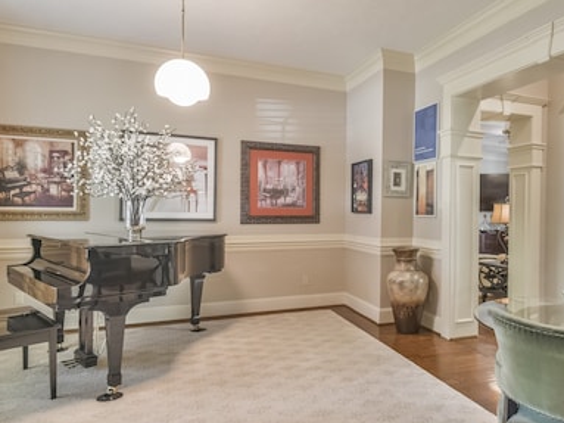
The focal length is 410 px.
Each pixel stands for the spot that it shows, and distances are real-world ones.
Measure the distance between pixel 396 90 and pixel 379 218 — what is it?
4.68ft

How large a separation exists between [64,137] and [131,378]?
2.58 metres

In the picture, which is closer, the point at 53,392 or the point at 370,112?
the point at 53,392

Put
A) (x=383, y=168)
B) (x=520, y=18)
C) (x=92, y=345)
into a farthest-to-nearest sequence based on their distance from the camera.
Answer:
1. (x=383, y=168)
2. (x=92, y=345)
3. (x=520, y=18)

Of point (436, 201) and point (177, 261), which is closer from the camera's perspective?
point (177, 261)

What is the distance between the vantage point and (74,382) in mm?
3181

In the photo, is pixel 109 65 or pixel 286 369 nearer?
pixel 286 369

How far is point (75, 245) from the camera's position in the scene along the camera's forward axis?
9.70 ft

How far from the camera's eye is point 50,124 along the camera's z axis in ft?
14.8

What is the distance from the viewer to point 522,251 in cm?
425

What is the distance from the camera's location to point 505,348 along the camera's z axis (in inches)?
55.9

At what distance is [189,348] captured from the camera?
150 inches

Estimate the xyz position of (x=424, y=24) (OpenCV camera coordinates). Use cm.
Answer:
(131, -169, 353)

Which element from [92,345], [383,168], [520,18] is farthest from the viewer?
[383,168]

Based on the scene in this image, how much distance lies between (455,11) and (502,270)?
4.22 meters

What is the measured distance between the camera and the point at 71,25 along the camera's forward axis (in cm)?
428

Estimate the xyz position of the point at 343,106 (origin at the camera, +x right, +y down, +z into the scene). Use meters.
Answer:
(0.84, -1.36, 5.26)

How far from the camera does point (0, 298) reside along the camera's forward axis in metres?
4.40

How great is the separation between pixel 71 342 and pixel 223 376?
1.78 meters

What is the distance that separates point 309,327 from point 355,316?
0.72 m

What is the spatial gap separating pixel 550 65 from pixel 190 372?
3.55 meters

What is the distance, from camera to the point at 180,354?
3.67 meters

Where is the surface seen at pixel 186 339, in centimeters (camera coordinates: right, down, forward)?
(-87, 123, 406)
